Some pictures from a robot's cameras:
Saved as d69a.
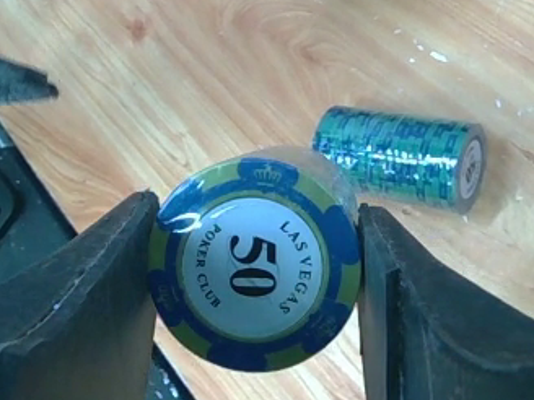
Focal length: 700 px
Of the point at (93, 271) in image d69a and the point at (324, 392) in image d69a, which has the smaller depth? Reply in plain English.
Weighing the point at (93, 271) in image d69a against the point at (324, 392) in image d69a for camera distance, the nearer is the point at (93, 271) in image d69a.
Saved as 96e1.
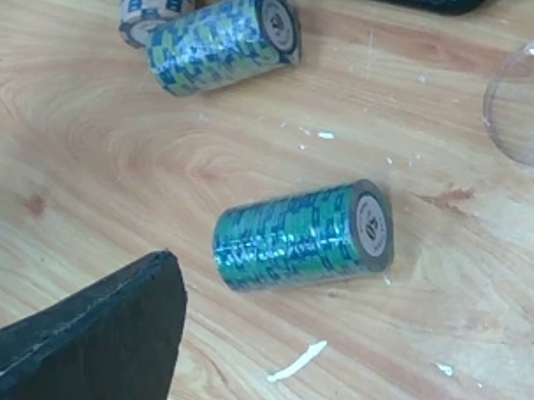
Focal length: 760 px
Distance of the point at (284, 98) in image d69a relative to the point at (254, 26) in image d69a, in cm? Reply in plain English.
The real-world distance between the point at (254, 26) in image d69a and the point at (284, 98) in image d69a is approximately 5.0cm.
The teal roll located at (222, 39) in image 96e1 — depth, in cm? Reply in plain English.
The teal roll located at (222, 39) in image 96e1 sits 36.5cm from the camera.
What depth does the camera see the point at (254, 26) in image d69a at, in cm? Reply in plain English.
The distance from the camera to the point at (254, 26) in image d69a is 39.0cm.
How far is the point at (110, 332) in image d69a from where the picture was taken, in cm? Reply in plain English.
Relative to the camera, the point at (110, 332) in image d69a sits at a depth of 10.5cm.
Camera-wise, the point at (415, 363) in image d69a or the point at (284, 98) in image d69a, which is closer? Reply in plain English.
Between the point at (415, 363) in image d69a and the point at (284, 98) in image d69a, the lens is nearest to the point at (415, 363) in image d69a.
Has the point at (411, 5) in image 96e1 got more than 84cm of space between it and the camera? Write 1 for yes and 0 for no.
0
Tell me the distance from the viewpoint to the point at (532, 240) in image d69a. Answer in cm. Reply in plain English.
The camera is separated from the point at (532, 240) in image d69a by 29.8cm.
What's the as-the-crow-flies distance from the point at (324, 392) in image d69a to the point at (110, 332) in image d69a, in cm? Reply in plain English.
In the real scene, the point at (324, 392) in image d69a and the point at (110, 332) in image d69a are separated by 24.6cm, point to point.
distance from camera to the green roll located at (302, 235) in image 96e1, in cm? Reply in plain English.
The camera is separated from the green roll located at (302, 235) in image 96e1 by 30.9cm.
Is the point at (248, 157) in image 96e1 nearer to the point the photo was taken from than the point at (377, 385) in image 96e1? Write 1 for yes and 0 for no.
0
